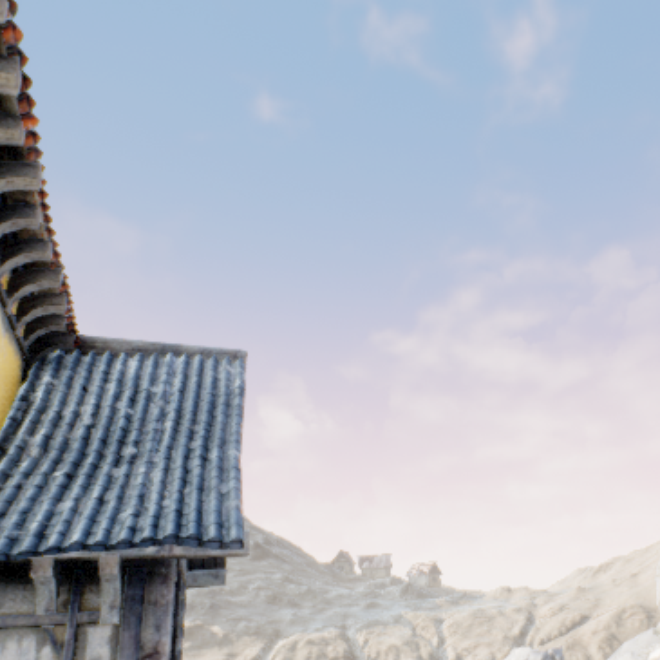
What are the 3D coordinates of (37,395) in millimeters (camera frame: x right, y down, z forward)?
(-3271, 817, 7125)

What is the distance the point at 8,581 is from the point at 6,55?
400 cm

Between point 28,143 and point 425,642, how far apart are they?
62423 mm

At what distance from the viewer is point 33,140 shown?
506 centimetres

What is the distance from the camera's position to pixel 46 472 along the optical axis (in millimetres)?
5949

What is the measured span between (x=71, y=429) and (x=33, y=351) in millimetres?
1480

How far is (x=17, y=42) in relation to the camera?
4.33 meters

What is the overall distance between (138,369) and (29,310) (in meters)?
1.49

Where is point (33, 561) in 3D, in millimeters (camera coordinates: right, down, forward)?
(-2377, 1921, 4883)

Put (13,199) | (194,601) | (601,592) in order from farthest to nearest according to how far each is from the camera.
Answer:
(194,601)
(601,592)
(13,199)

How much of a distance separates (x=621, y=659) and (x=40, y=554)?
4650cm

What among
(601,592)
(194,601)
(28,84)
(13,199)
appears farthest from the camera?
(194,601)

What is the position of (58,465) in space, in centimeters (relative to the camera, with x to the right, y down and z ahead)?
(-268, 142, 616)

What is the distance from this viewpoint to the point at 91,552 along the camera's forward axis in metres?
5.00

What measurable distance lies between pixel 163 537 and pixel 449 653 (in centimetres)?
5873

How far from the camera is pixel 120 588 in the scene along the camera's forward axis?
5.08m

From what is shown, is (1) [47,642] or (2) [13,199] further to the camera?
(2) [13,199]

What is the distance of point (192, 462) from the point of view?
639 cm

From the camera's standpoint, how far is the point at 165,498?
582 cm

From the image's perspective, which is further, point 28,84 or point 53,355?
point 53,355

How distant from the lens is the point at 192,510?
5.50m

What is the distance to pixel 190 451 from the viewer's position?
6.57 metres

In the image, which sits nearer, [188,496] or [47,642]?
[47,642]
